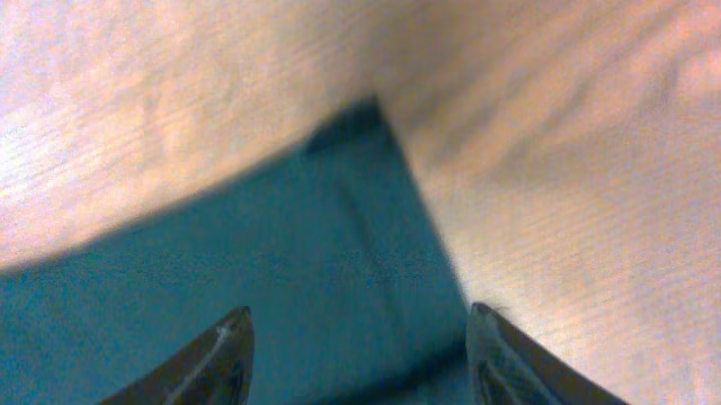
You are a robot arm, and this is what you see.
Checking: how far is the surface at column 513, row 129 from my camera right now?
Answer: 179 millimeters
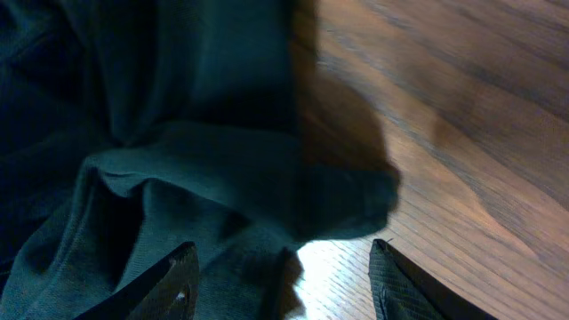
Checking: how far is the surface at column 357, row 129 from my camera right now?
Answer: 138 millimeters
